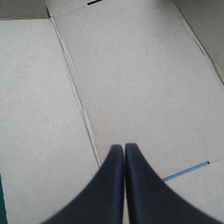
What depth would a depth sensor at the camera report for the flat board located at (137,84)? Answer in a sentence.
The flat board located at (137,84) appears at a camera distance of 30.3 cm.
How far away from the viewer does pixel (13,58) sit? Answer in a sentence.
The distance from the camera to pixel (13,58) is 32.4 cm.
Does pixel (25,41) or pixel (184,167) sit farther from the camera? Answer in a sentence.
For pixel (25,41) versus pixel (184,167), the deeper object is pixel (25,41).
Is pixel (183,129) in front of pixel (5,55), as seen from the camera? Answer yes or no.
Yes.
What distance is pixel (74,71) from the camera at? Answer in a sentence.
Pixel (74,71) sits 31.1 cm from the camera.
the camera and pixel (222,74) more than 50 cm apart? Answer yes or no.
No.
